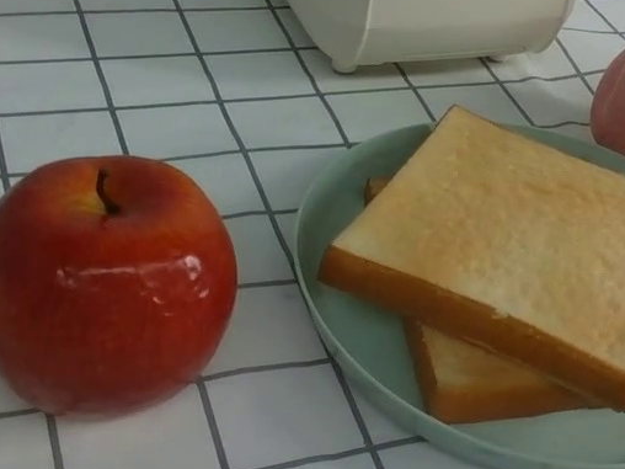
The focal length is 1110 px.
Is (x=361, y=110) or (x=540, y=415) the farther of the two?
(x=361, y=110)

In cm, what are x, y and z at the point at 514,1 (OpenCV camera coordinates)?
(9.3, -10.7, 50.4)

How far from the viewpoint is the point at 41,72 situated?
1.608ft

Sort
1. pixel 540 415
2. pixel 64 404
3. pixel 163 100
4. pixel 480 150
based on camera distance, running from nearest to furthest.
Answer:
pixel 64 404 < pixel 540 415 < pixel 480 150 < pixel 163 100

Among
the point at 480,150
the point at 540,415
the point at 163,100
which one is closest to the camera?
the point at 540,415

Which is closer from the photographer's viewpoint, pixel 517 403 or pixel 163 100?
pixel 517 403

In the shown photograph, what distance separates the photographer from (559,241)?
39.7cm

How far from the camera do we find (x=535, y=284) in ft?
1.242

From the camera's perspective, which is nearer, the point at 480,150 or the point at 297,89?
the point at 480,150

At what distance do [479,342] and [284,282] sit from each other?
8.0cm

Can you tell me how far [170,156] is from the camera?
458mm

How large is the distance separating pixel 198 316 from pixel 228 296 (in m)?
0.016

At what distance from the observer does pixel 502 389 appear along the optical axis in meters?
0.363

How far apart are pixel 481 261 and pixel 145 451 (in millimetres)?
128

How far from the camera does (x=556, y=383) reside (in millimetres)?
368

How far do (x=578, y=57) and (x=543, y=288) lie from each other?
238mm

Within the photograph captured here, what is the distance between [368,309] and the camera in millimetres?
399

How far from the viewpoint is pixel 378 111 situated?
506 mm

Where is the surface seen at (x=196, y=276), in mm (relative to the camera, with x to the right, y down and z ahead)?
(-34, 12, 327)

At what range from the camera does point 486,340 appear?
370 millimetres

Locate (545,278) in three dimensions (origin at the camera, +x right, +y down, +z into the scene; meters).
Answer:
(0.081, 0.015, 0.382)

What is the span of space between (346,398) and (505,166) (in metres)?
0.116

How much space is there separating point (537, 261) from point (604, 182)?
0.204 feet
